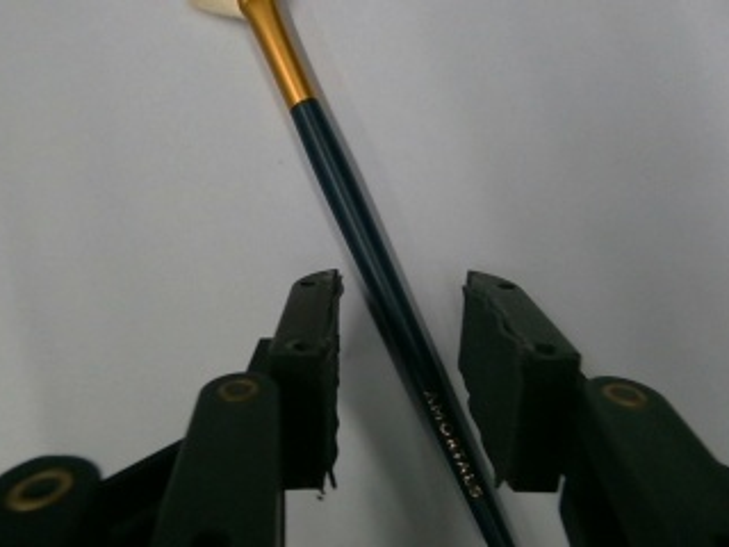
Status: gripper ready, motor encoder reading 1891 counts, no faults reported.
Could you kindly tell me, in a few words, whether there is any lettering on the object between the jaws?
Yes, there is lettering.
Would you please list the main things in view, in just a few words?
A brush, gripper jaws, white surface
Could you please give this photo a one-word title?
Paintbrush
Depth of the handle at (x=372, y=260) from the viewer? Use m. Reply in plain English.
Approximately 0.108 m.
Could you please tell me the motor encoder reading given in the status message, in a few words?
1891 counts
